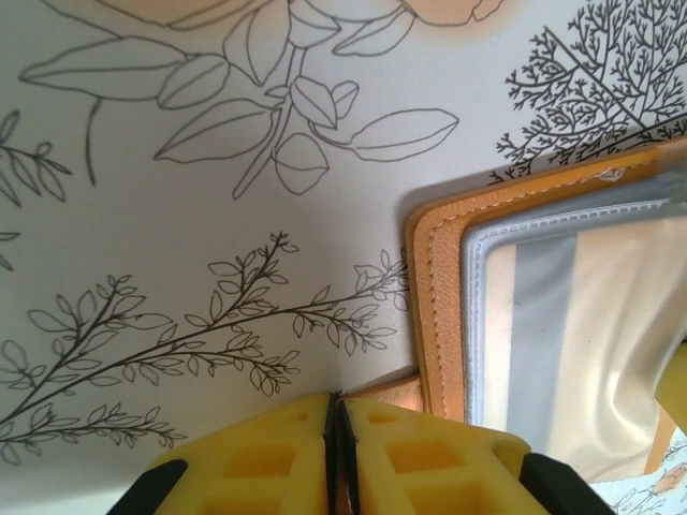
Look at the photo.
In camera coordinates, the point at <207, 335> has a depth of 7.6 centimetres.
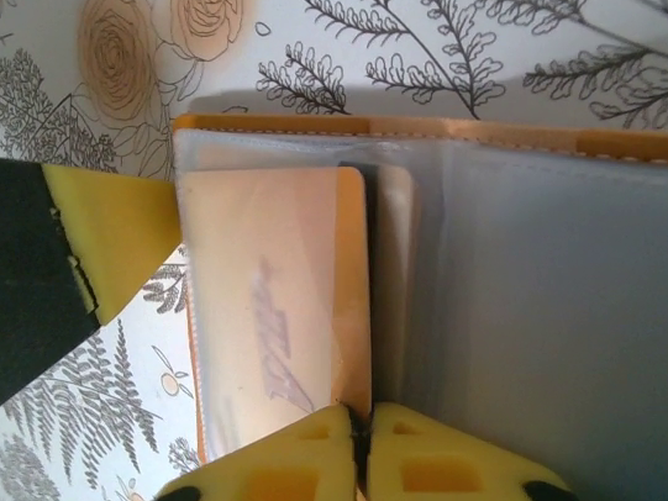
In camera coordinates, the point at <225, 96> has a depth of 12.0 centimetres.
